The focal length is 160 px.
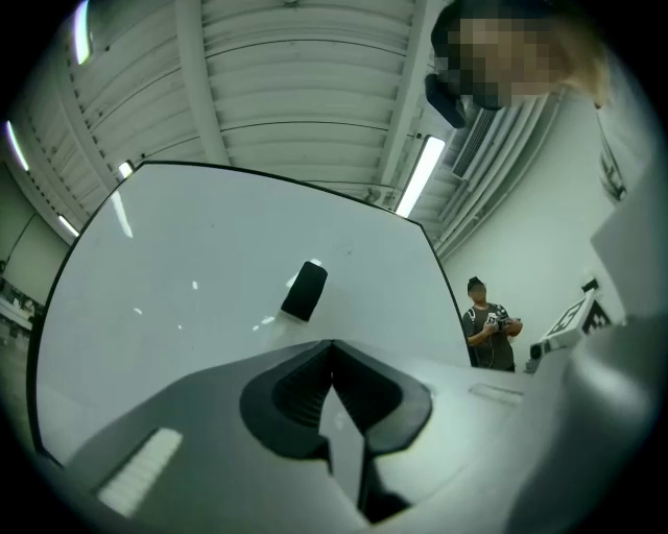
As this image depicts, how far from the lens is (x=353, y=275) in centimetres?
34.5

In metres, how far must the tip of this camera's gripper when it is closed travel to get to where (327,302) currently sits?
0.18

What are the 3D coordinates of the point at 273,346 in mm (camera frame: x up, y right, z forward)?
(-123, -90, 214)

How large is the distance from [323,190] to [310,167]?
1187mm

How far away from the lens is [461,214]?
162.3 centimetres

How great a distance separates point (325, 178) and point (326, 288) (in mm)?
1531

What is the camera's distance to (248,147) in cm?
113.7

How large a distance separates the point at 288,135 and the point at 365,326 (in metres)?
1.56

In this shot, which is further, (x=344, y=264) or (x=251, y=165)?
(x=251, y=165)

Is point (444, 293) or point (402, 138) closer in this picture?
point (444, 293)

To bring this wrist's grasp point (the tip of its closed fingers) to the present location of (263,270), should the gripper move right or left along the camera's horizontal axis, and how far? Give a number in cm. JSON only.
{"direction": "left", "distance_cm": 13.4}

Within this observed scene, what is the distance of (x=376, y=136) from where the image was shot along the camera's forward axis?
1162mm

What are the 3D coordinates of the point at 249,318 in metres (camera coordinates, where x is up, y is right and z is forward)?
(-0.083, -0.130, 0.221)

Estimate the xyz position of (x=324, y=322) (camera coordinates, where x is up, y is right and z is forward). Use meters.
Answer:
(-0.100, -0.017, 0.265)

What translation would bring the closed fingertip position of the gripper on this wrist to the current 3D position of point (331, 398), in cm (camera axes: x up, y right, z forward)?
(-15.2, -1.2, 8.9)

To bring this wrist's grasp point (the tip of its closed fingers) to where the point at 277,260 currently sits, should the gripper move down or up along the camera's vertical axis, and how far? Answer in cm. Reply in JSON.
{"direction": "up", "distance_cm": 6.4}

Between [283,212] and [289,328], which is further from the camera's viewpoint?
[283,212]

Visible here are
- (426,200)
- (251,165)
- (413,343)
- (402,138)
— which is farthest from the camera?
(426,200)

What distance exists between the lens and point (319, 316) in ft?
0.88

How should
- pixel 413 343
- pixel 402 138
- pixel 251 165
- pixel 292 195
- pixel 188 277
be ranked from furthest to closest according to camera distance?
1. pixel 251 165
2. pixel 402 138
3. pixel 292 195
4. pixel 413 343
5. pixel 188 277

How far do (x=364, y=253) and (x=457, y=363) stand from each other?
1.368ft

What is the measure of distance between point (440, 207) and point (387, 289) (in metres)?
2.21

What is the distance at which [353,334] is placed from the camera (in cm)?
27.4

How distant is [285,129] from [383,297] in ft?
4.98

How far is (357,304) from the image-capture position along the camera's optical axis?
312 millimetres

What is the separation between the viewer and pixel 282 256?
29.9 cm

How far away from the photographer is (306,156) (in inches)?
51.05
